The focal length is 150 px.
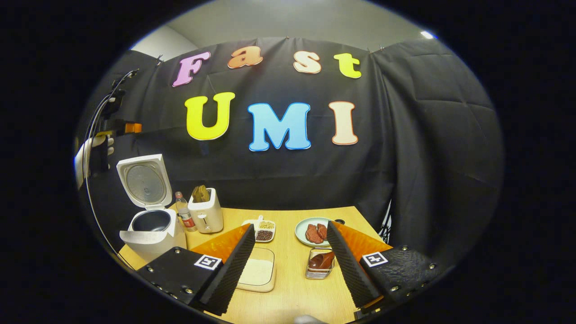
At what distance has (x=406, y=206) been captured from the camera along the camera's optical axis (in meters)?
0.618

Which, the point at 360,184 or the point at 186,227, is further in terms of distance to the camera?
the point at 360,184

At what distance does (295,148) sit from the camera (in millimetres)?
800

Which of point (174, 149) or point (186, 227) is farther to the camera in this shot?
point (174, 149)

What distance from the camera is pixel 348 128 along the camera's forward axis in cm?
78.8

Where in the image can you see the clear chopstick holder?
(310, 272)

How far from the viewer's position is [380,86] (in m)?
0.744

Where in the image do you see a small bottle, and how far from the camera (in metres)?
(182, 211), 0.469 metres

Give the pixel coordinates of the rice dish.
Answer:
(257, 272)

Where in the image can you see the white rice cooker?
(150,231)

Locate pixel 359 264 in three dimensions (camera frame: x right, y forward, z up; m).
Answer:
(0.043, 0.060, -0.070)

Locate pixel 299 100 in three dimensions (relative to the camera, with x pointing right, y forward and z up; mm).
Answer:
(56, 749, 411)

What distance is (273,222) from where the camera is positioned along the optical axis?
0.627 m

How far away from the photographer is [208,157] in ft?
2.526

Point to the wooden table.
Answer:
(292, 292)

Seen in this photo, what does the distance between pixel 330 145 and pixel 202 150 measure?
757 mm

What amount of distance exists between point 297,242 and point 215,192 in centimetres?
46.2

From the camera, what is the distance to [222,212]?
71.5 centimetres

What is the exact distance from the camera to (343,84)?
748mm

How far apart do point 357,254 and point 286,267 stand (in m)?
0.444

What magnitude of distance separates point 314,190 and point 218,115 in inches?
29.32

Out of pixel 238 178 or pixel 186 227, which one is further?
pixel 238 178

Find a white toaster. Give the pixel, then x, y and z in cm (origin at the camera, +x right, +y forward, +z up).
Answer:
[206, 214], at (-33.7, 49.3, -23.5)
